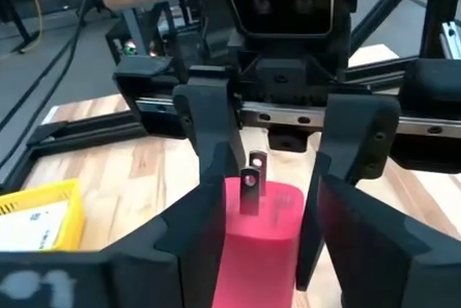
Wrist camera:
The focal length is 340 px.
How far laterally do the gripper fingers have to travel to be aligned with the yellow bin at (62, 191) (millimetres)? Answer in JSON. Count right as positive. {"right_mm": -252}
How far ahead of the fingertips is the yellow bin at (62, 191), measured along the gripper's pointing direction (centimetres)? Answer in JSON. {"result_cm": 29.3}
